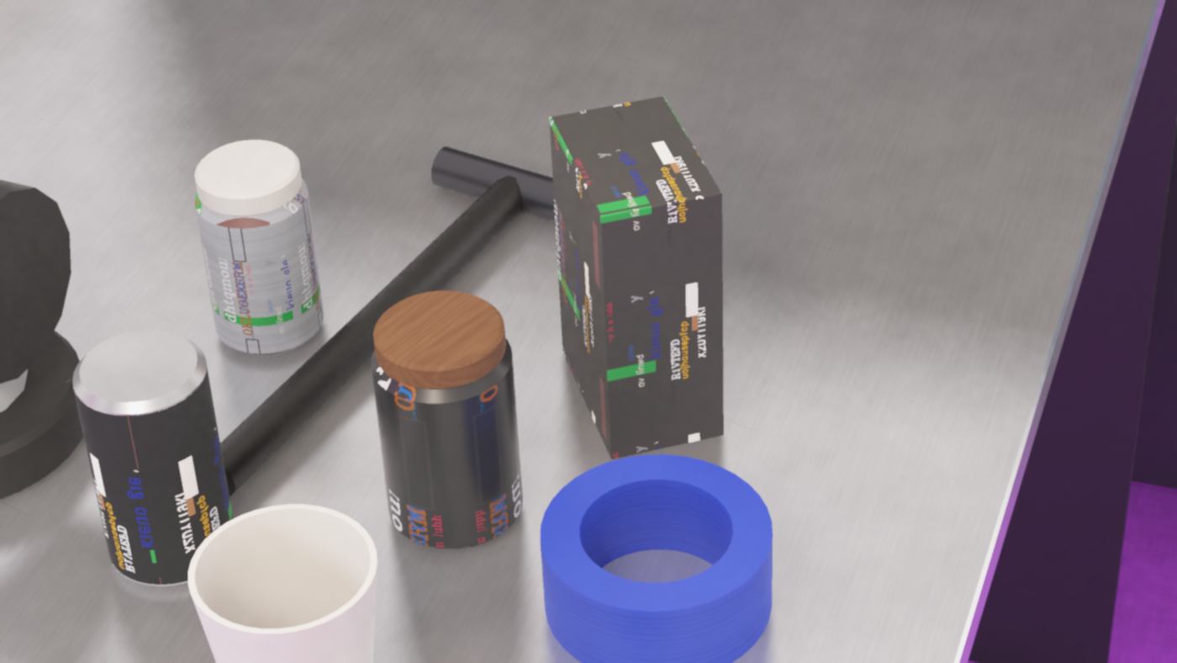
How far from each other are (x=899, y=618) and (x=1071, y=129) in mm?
468

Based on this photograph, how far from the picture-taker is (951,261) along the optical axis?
1.45m

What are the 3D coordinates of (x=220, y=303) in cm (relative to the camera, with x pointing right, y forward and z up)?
(-21.0, 138.2, 1.6)

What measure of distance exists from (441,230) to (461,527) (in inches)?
11.69

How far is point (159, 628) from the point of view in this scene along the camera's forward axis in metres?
1.23

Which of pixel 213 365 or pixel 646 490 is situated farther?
pixel 213 365

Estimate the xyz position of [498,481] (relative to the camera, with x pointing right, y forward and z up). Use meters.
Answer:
(-0.046, 1.242, -0.077)

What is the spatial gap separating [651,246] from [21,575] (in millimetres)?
369

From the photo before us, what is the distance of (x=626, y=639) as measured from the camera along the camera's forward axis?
1.17 meters

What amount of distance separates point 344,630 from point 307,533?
7.1 cm

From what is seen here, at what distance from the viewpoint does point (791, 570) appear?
48.84 inches

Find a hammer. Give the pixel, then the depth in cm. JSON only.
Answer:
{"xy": [424, 273], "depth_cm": 141.8}

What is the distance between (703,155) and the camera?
1.55 metres

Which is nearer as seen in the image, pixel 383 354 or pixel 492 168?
pixel 383 354

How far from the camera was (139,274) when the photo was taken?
1.47 m

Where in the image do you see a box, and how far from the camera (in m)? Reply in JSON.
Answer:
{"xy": [639, 275], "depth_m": 1.246}

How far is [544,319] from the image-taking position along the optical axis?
141.8 centimetres

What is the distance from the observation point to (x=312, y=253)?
1381 millimetres

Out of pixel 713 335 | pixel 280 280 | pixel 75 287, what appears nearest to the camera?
pixel 713 335
